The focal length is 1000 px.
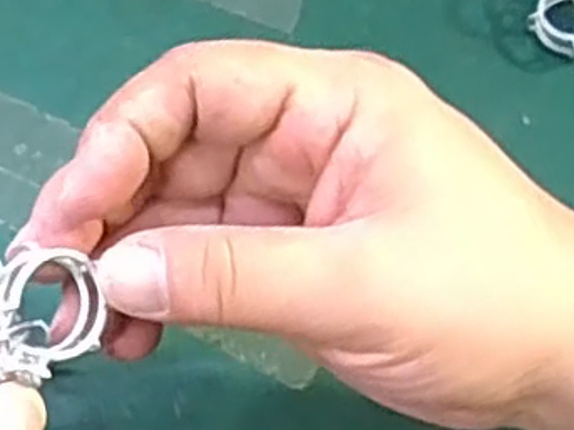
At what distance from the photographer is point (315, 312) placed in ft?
0.652

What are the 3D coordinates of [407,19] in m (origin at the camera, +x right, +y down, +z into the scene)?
(0.039, -0.066, 0.349)

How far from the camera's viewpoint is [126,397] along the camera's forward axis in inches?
11.05

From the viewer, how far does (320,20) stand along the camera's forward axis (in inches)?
13.62

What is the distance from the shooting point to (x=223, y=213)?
9.31 inches

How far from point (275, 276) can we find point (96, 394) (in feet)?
0.339

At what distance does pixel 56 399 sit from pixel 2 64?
11.7cm

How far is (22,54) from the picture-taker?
12.88 inches

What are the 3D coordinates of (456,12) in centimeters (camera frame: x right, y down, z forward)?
(5.5, -6.8, 35.2)

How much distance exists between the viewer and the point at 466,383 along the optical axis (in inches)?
8.07

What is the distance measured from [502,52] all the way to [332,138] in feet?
0.500

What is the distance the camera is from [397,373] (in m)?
0.203

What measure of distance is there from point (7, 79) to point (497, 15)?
0.541 ft

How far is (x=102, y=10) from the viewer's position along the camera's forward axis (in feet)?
1.108

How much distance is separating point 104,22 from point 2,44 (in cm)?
3.6

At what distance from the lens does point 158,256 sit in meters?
0.205

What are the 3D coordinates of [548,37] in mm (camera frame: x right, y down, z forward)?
(82, -58, 344)
